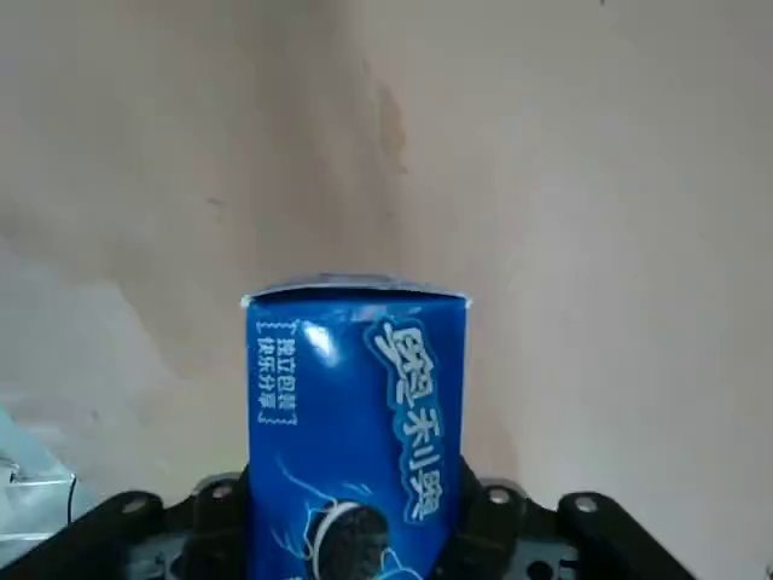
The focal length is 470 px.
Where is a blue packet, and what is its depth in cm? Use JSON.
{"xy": [355, 357], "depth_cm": 9.5}
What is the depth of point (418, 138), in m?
0.43
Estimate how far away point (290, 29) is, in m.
0.40
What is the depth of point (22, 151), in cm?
48.9
